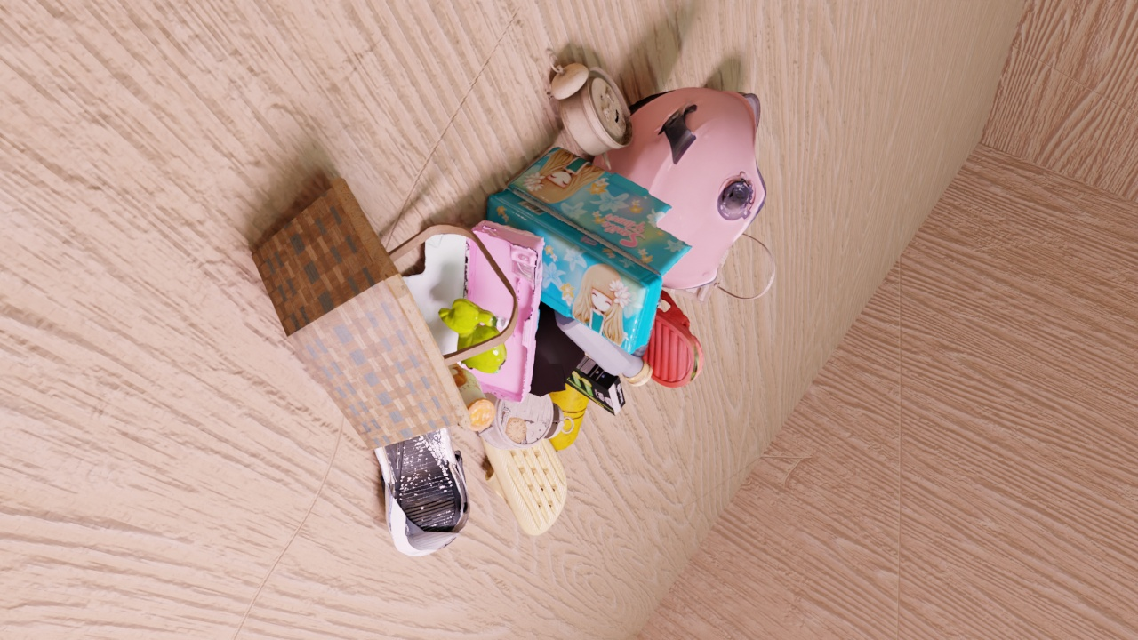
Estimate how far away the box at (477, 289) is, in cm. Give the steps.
Edges: (486, 220), (486, 393)
Real size: about 19.5 cm
Size in pixels = 393 - 220 = 173 px
Focal length: about 820 px
Depth = focal length * real size / size in pixels = 820 * 19.5 / 173 = 92.4 cm
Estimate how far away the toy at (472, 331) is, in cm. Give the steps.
Edges: (457, 298), (496, 372)
Real size: about 8.9 cm
Size in pixels = sqrt((496 - 457)^2 + (372 - 298)^2) = 84 px
Depth = focal length * real size / size in pixels = 820 * 8.9 / 84 = 86.9 cm
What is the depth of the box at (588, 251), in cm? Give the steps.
Edges: (489, 197), (661, 296)
Real size: about 21.5 cm
Size in pixels = sqrt((661 - 489)^2 + (296 - 197)^2) = 198 px
Depth = focal length * real size / size in pixels = 820 * 21.5 / 198 = 89.0 cm
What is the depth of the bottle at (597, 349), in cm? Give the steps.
Edges: (556, 321), (651, 378)
Real size: about 13.4 cm
Size in pixels = sqrt((651 - 556)^2 + (378 - 321)^2) = 111 px
Depth = focal length * real size / size in pixels = 820 * 13.4 / 111 = 99.0 cm
